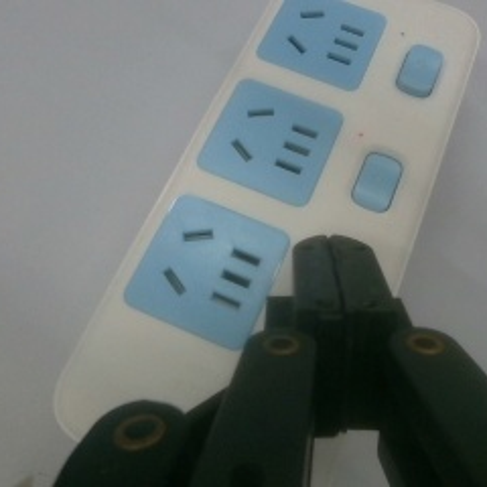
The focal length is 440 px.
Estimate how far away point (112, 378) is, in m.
0.107
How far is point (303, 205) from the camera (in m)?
0.124
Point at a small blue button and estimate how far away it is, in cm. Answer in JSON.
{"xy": [378, 179], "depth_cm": 12.8}
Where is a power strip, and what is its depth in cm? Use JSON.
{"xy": [313, 157], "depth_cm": 12.9}
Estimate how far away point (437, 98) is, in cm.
13.9
